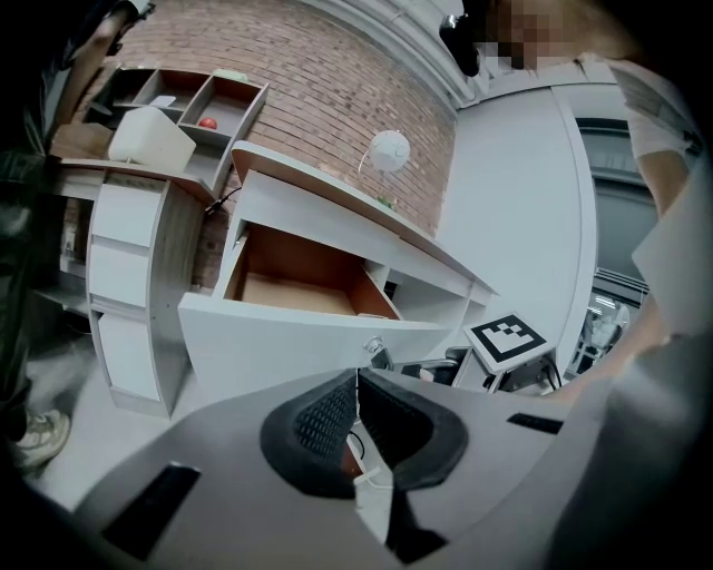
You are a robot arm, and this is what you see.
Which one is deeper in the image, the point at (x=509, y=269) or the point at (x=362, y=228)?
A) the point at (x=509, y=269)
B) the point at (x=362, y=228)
A

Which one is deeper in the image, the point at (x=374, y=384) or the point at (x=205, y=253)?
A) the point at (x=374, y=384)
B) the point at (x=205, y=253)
B

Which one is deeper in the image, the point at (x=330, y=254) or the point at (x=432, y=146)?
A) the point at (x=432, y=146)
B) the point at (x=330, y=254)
A

